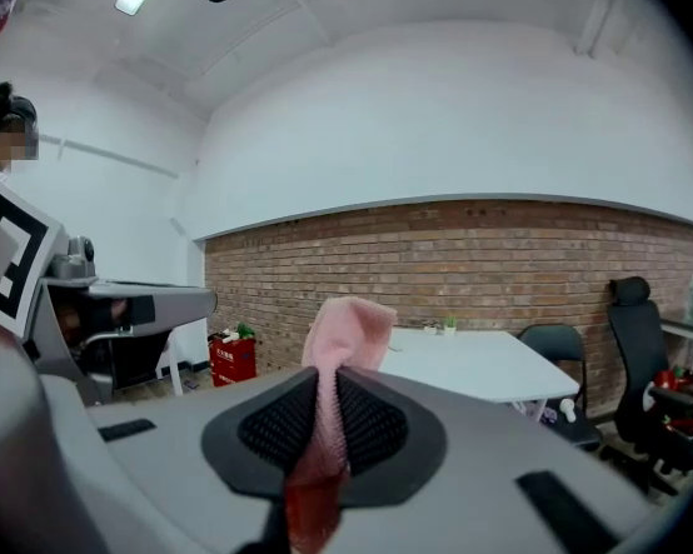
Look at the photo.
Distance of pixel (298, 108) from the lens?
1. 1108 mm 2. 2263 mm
1
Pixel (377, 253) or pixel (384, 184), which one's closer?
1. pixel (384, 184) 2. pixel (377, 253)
1
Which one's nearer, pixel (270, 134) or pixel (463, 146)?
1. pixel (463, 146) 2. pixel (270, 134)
1
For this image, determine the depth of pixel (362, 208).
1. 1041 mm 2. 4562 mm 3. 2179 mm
1
